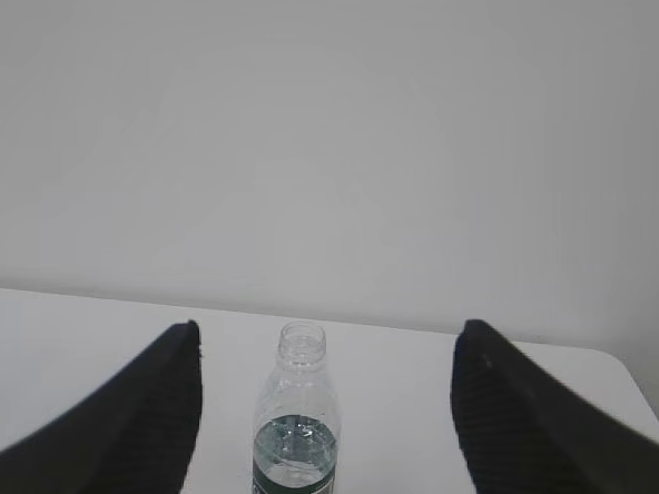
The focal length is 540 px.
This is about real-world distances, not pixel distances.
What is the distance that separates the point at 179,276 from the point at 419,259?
28.5 cm

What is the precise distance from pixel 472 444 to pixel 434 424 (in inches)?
16.97

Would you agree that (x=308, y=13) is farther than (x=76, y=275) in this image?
No

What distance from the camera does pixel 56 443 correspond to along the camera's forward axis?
0.248 ft

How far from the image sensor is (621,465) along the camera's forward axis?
0.234 ft

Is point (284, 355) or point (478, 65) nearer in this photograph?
point (284, 355)

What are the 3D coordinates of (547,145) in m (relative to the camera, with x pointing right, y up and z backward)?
(0.216, 0.102, -0.543)

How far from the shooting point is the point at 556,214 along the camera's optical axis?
1.895ft

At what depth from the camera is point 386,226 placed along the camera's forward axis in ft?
1.978

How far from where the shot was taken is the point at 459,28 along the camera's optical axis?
0.496 meters

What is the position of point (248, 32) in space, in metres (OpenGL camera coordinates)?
(-0.077, 0.204, -0.514)

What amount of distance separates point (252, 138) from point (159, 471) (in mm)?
501

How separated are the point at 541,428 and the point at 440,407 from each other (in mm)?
475

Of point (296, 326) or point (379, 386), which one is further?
point (379, 386)

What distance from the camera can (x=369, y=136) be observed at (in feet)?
1.818

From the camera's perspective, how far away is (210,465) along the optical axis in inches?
17.89

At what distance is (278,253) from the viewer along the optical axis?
0.632 metres
